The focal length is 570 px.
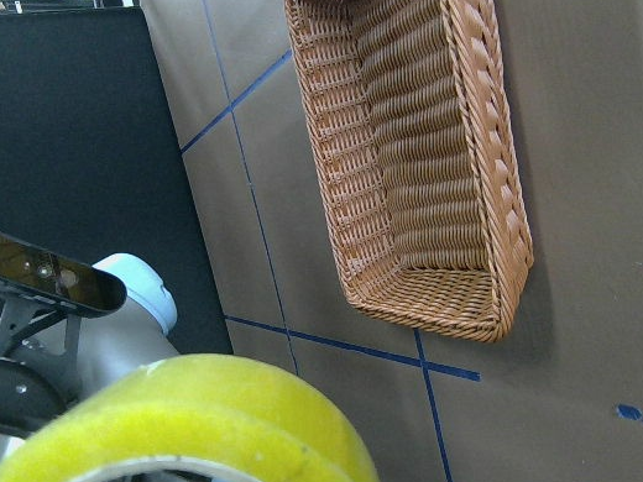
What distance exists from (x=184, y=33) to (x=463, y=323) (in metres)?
0.88

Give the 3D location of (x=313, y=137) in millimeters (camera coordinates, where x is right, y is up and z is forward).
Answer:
(-8, 106, 593)

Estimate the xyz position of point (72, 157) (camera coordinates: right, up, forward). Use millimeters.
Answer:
(-554, 185, 1274)

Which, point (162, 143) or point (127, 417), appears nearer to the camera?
point (127, 417)

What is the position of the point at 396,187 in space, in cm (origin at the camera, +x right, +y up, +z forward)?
(7.7, 5.5, 59.1)

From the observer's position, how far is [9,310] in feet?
0.96

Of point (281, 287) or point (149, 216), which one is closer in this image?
point (281, 287)

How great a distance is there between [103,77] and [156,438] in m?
1.34

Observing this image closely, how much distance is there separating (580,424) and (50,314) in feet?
1.31

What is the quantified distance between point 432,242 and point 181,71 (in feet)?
2.69

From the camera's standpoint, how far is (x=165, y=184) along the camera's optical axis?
1360 millimetres

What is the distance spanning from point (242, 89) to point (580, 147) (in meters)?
0.62

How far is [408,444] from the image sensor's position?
71.8 cm

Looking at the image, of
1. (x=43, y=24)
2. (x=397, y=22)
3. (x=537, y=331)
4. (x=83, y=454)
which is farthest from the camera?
(x=43, y=24)

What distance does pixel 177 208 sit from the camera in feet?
4.50

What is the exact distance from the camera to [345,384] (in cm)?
84.2

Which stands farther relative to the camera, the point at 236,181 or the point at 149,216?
the point at 149,216

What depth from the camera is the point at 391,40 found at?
54.1 centimetres

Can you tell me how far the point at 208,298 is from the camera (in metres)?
1.40

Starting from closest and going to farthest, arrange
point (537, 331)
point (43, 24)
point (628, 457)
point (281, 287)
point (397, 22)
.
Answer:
point (628, 457), point (537, 331), point (397, 22), point (281, 287), point (43, 24)

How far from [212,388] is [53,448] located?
32 mm

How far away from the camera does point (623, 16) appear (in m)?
0.35

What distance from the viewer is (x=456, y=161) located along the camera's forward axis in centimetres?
50.4
